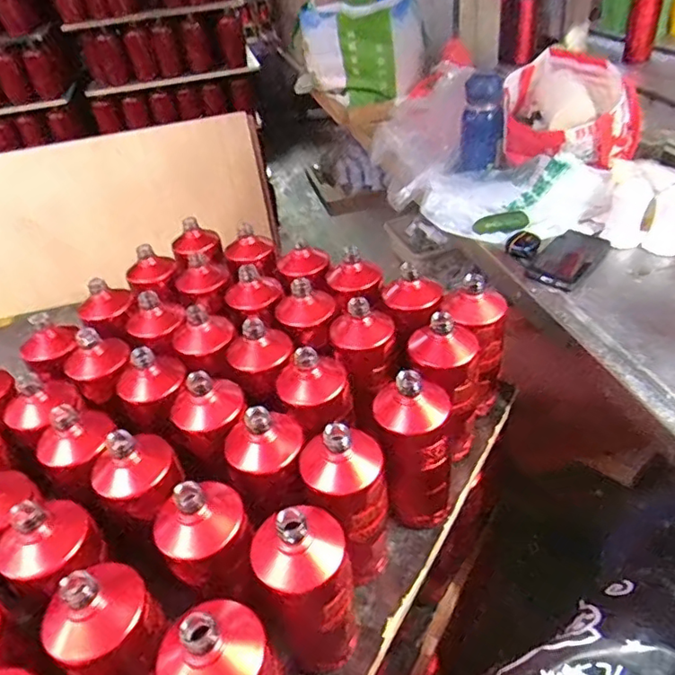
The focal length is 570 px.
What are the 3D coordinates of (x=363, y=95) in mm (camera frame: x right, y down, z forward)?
(67, -615, 1456)

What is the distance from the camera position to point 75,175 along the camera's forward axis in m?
2.01

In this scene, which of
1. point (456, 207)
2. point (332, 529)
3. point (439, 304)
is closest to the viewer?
point (332, 529)

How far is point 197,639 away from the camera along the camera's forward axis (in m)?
0.41

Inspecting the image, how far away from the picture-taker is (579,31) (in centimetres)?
171.0

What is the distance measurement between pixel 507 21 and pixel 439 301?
3.811ft

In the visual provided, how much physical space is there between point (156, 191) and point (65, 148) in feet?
1.07

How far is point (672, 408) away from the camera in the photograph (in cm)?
64.3

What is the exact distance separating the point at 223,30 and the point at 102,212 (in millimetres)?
769

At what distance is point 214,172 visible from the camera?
6.936 feet

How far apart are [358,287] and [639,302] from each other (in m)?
0.41

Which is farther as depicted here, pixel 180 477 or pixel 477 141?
pixel 477 141

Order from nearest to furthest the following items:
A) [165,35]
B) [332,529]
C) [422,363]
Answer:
[332,529] → [422,363] → [165,35]

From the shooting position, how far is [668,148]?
1144mm

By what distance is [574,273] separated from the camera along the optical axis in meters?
1.06

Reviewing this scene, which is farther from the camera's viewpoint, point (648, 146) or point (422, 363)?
point (648, 146)

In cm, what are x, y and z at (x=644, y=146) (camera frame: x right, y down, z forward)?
(58.5, -36.3, 108.9)

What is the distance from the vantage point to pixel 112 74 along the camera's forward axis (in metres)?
1.97

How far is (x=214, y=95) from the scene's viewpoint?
6.821 ft

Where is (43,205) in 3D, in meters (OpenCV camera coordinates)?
(-1.023, -0.461, 1.992)

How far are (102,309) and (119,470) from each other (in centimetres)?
34.3

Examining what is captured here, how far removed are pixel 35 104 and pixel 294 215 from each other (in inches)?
42.13

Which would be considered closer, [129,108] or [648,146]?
[648,146]
